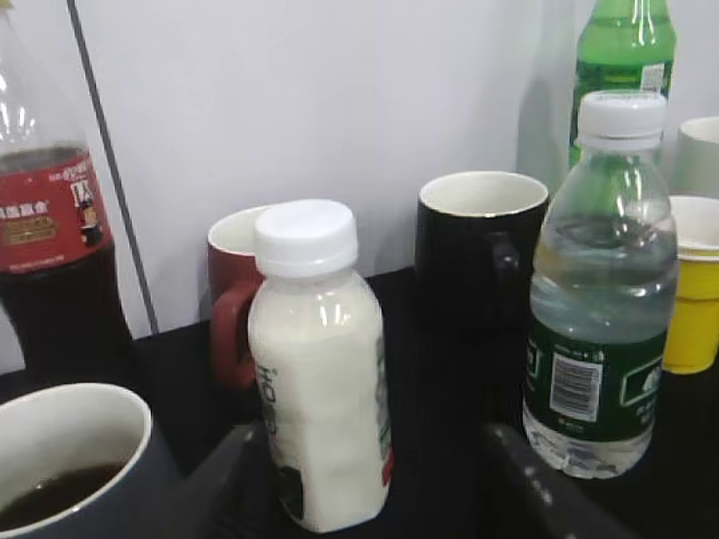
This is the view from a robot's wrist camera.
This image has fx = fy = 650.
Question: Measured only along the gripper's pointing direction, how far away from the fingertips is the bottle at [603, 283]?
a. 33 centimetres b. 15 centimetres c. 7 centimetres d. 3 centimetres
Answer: b

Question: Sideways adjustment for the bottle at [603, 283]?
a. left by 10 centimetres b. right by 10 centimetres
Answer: b

